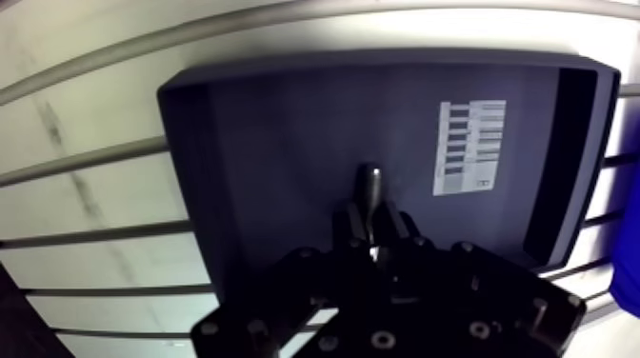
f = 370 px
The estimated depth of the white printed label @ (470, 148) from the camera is 16.7 cm.
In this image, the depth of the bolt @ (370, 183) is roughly 16.9 cm.
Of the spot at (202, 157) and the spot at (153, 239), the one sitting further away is the spot at (153, 239).
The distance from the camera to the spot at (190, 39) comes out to 14.9 cm.
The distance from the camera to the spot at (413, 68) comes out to 14.8 cm.
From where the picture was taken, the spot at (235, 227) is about 18.7 cm away.
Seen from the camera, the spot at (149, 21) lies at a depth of 13.9 cm.
